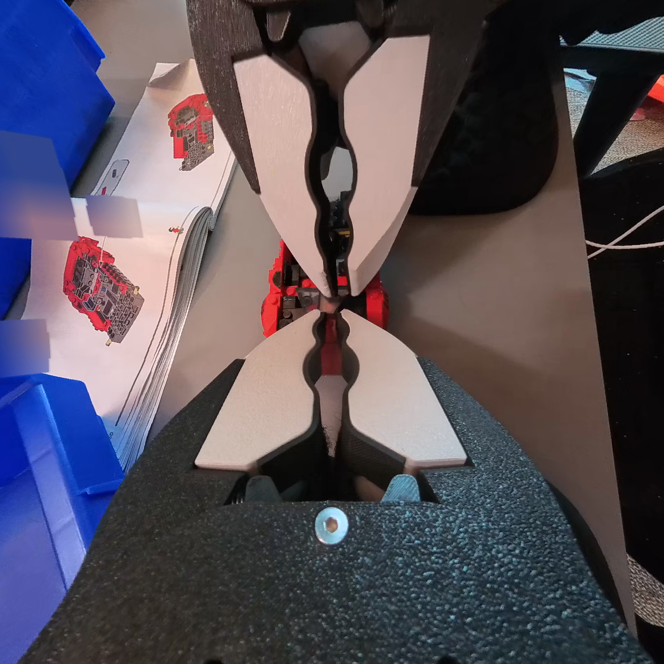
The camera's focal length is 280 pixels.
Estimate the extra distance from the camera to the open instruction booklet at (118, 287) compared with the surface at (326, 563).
6.1 inches.
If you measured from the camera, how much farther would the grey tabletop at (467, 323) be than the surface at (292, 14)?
3.1 inches.
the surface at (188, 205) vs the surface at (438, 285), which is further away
The surface at (188, 205).
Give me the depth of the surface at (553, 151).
6.9 inches.
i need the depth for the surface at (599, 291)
7.2 inches.
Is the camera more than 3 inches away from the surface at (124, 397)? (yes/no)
Yes.
